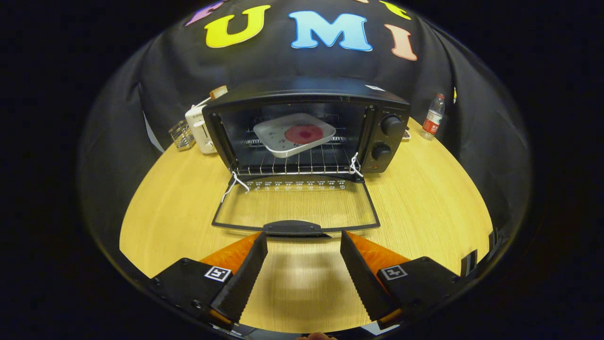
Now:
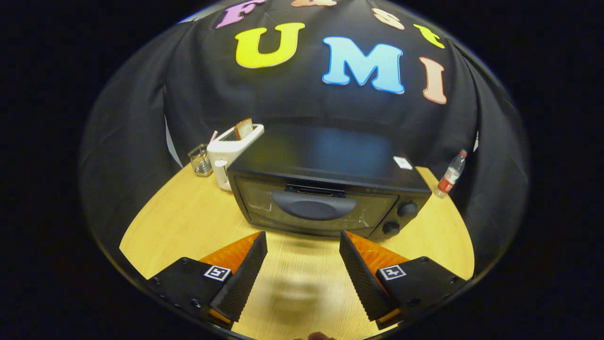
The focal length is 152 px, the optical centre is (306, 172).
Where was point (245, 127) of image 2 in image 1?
[220, 92]
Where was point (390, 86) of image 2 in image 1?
[358, 46]
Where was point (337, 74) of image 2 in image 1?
[305, 40]
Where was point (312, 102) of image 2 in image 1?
[283, 65]
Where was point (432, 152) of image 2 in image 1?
[413, 105]
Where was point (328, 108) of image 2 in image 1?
[300, 69]
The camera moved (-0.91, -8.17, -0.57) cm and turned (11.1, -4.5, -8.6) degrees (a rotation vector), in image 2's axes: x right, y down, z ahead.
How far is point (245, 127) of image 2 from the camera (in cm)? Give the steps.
Same point in image 1: (220, 92)
Lens distortion: too large to triangulate
Depth by eye ≈ 39.6 cm
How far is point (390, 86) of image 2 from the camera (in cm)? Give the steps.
Same point in image 1: (358, 46)
Lens distortion: too large to triangulate
Depth by eye ≈ 47.9 cm
